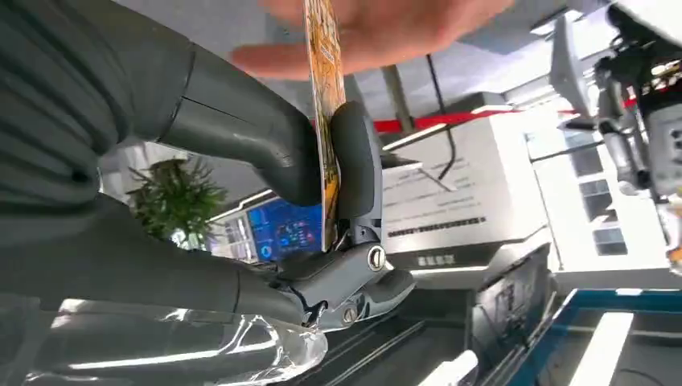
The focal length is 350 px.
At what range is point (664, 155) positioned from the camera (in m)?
1.323

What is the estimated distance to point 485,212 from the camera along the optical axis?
5.164 metres

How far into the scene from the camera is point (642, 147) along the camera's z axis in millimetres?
1462

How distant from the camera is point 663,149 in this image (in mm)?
1321

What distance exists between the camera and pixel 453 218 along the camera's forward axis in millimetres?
5556

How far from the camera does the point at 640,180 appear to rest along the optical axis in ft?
4.905

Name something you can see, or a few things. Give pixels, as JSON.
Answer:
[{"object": "thin yellow-printed card", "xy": [322, 121]}]
